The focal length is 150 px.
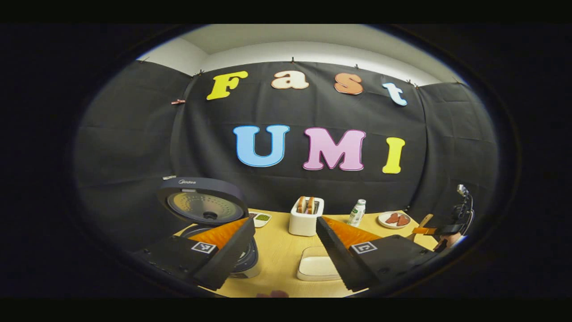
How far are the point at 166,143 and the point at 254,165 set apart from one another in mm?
714

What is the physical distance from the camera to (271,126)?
786 mm

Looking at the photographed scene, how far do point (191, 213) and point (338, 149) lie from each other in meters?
0.77

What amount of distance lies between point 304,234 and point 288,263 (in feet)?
0.62

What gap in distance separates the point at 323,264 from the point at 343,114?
0.84 m

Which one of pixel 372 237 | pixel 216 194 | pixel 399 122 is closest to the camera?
pixel 372 237

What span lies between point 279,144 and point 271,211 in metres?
0.49

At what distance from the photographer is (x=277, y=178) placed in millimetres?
834

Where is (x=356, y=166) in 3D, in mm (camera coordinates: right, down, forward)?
(415, 22, 770)

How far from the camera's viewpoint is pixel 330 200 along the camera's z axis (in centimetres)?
82.3

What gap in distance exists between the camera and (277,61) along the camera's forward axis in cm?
71.4

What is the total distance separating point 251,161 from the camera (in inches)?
32.61

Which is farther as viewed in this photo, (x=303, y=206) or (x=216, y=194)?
(x=303, y=206)

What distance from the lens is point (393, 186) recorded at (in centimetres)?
72.7

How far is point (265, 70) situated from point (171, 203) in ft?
3.06

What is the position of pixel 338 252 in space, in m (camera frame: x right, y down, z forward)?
(0.035, 0.070, 0.074)

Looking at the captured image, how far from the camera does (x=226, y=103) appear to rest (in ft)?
2.56

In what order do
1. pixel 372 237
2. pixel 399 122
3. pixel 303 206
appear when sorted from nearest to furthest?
pixel 372 237, pixel 303 206, pixel 399 122

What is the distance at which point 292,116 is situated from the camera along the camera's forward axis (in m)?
0.77

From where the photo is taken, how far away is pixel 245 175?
33.28 inches

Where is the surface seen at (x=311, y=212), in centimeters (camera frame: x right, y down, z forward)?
(10.2, 23.6, 55.4)

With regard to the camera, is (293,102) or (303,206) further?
(293,102)

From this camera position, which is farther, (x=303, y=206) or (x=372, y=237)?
(x=303, y=206)
